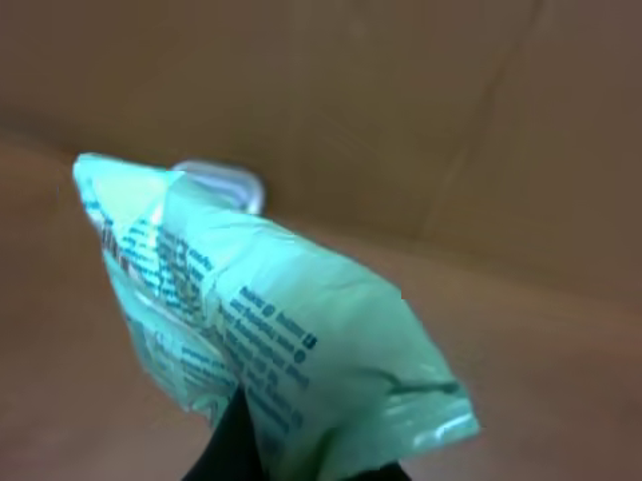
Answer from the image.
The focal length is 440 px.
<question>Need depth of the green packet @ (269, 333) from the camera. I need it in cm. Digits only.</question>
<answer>8.1</answer>
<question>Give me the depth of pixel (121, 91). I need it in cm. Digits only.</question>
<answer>41.0</answer>
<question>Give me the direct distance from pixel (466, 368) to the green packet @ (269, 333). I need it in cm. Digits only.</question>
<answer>34.6</answer>
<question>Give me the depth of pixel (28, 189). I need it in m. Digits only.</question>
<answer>0.445</answer>
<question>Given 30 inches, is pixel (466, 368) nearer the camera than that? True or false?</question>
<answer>true</answer>
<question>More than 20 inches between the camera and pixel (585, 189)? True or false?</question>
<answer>false</answer>
